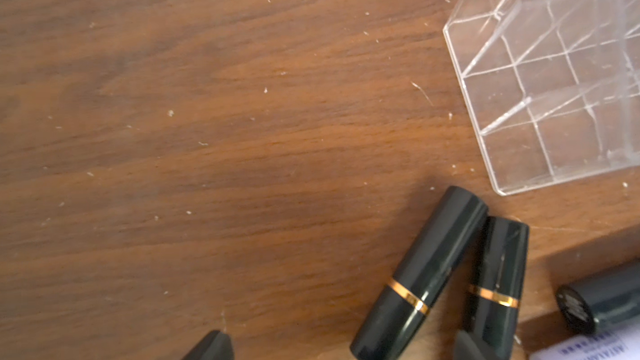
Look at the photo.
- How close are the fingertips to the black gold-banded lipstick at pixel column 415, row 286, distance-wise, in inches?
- That's about 1.7 inches.
